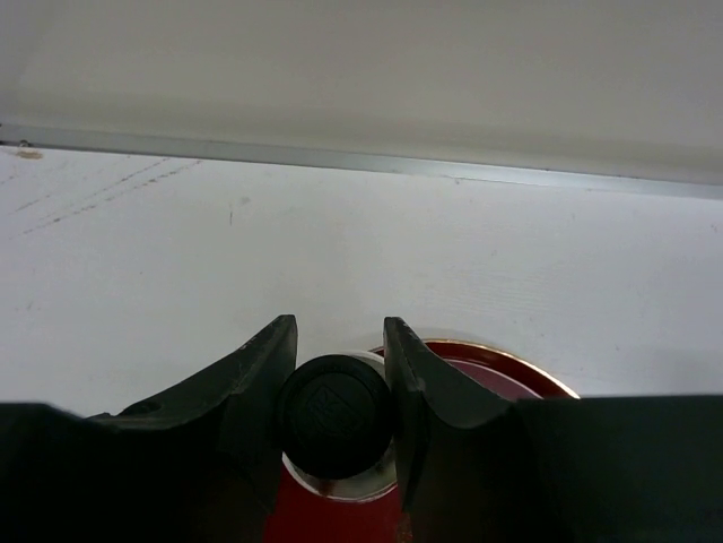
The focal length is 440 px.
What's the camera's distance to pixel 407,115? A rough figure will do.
about 428 mm

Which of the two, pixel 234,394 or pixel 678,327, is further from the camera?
pixel 678,327

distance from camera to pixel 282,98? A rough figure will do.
about 426 mm

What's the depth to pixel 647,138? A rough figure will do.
about 415 mm

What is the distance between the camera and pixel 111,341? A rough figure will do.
about 389 mm

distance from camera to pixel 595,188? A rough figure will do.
about 443 mm

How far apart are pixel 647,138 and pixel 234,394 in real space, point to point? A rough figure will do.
about 476 mm

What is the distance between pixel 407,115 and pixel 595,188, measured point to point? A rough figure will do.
about 205 mm

